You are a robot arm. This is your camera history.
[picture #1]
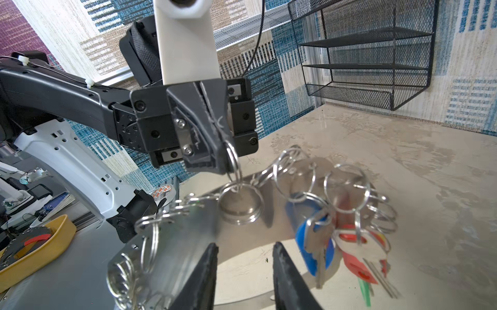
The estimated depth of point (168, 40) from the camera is 13.0 cm.
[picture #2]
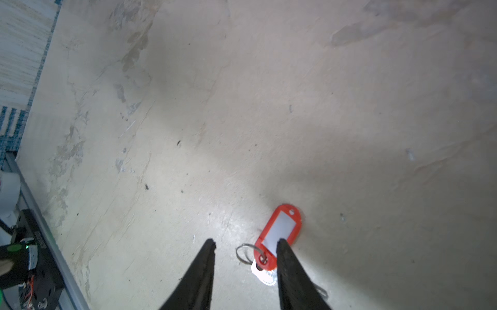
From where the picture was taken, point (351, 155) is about 11.7 cm away.
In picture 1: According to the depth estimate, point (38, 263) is 54.0 cm from the camera.
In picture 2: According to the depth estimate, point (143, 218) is 19.9 cm from the camera.
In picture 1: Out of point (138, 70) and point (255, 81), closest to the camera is point (138, 70).
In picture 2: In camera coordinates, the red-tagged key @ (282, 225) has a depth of 13.0 cm.
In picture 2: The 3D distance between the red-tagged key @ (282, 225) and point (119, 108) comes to 25.2 cm.
